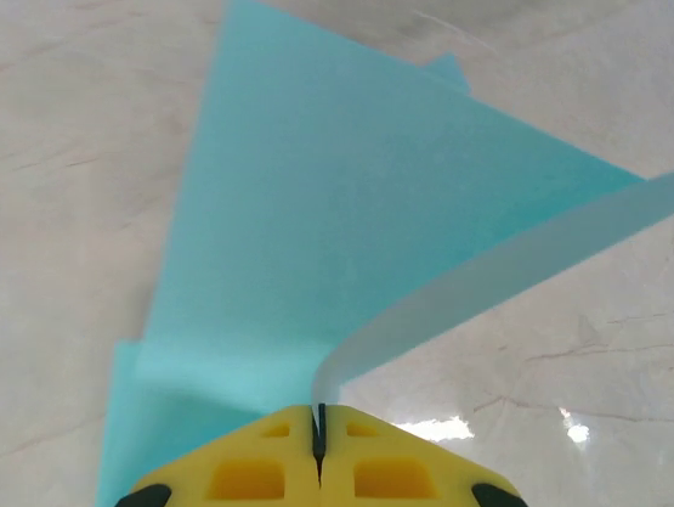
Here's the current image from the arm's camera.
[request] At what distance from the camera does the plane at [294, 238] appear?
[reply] 0.151 meters
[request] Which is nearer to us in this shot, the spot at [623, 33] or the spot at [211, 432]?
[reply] The spot at [623, 33]
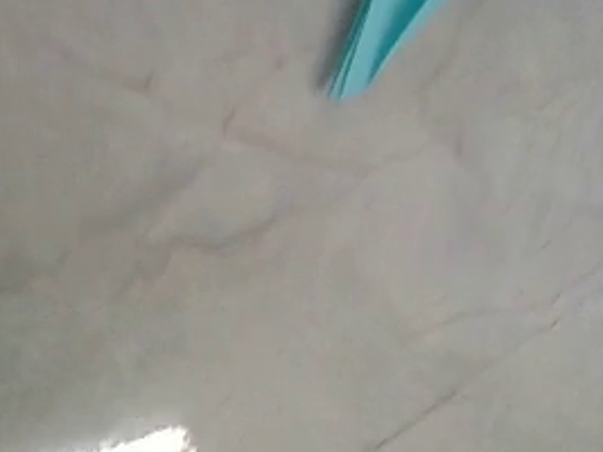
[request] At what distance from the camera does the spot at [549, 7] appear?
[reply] 0.179 meters
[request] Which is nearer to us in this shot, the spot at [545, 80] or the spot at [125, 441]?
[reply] The spot at [125, 441]
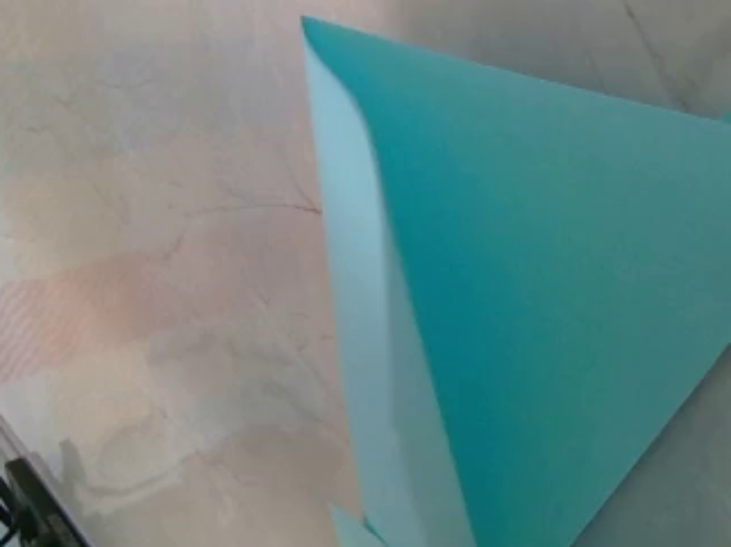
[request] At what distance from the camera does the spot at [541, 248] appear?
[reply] 0.100 meters
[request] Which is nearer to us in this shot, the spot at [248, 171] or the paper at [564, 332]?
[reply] The paper at [564, 332]
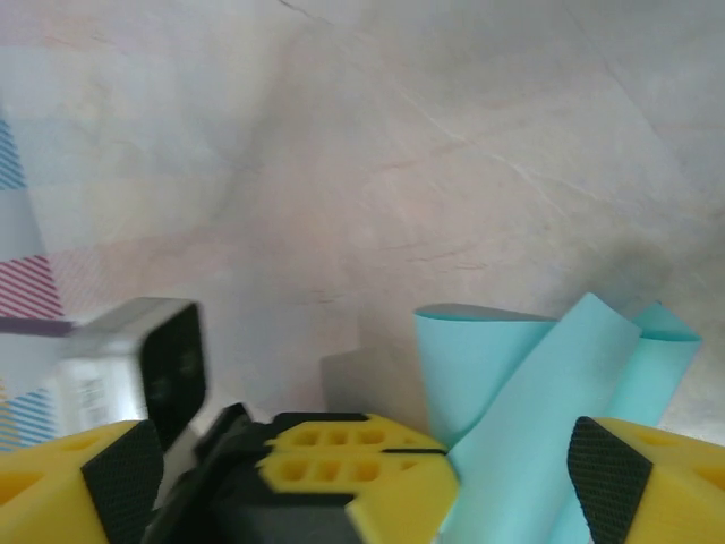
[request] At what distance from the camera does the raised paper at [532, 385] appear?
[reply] 0.130 meters
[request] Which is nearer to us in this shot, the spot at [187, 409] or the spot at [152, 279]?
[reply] The spot at [187, 409]
